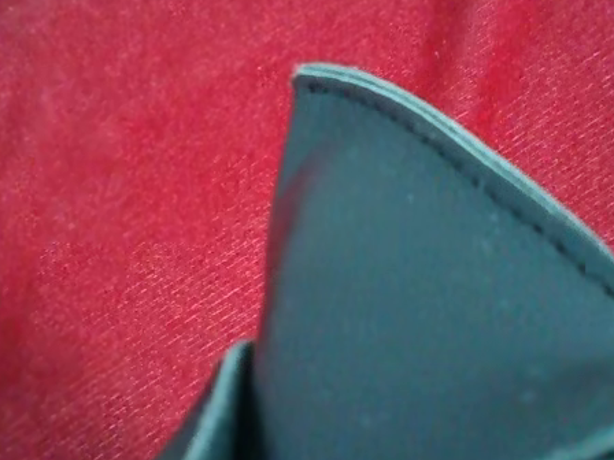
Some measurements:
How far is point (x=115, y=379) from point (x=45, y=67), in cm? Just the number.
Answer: 10
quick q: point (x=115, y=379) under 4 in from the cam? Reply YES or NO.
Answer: NO
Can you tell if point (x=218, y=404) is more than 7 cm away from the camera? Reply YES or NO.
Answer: YES
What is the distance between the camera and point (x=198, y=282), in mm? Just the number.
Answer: 256
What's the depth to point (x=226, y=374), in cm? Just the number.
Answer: 11
